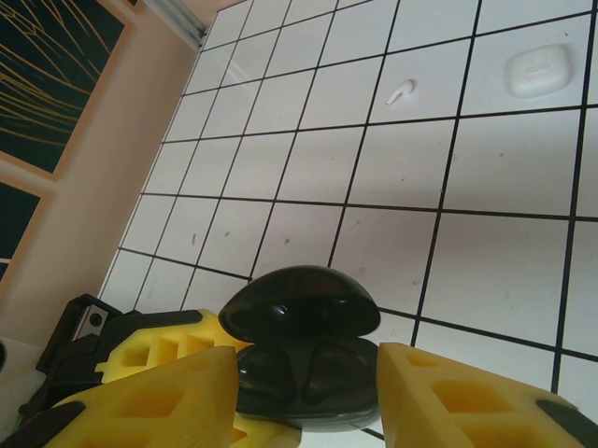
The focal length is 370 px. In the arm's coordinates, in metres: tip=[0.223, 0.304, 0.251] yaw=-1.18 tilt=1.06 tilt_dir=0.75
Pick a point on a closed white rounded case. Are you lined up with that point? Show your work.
Closed white rounded case: at (538, 68)
Where the gripper would land if it went straight down: (325, 367)
Offset right in the image ~ 0.110 m
Offset up in the image ~ 0.253 m
Image right, in the arm's axes = (cos(yaw), sin(yaw)) = (cos(-1.18), sin(-1.18)) = (0.381, -0.925)
Image up, in the arm's axes = (-sin(yaw), cos(yaw)) = (0.925, 0.381)
Move = offset right * image right + offset up * image up = 0.110 * (0.381, -0.925) + 0.253 * (0.925, 0.381) = (0.276, -0.005) m
Target = tip + move = (0.223, 0.304) + (0.276, -0.005) = (0.499, 0.299) m
Length of the move = sqrt(0.276**2 + (-0.005)**2) = 0.276 m
Lined up (within 0.02 m)? 0.276 >= 0.02, so no
